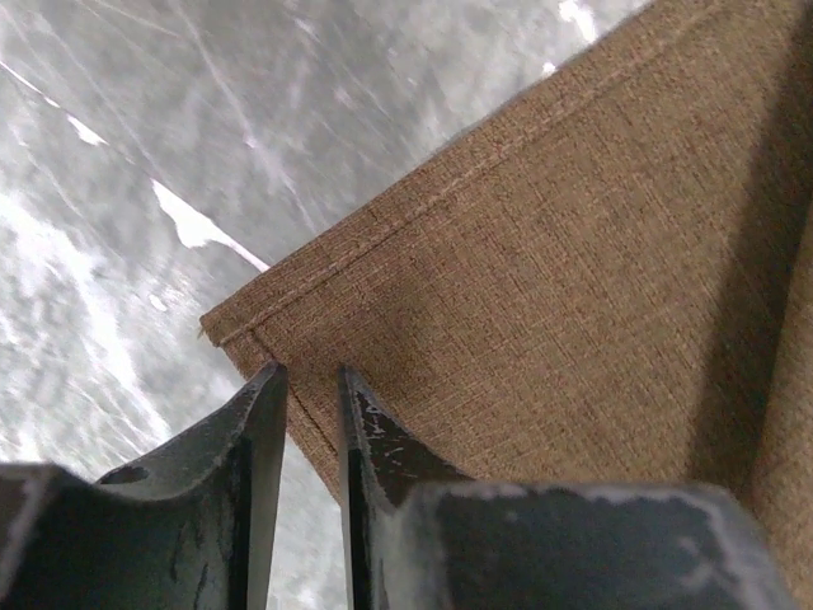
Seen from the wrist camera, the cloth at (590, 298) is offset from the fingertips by 6.9 centimeters right.
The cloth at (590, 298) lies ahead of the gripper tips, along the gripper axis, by 0.6 centimeters.
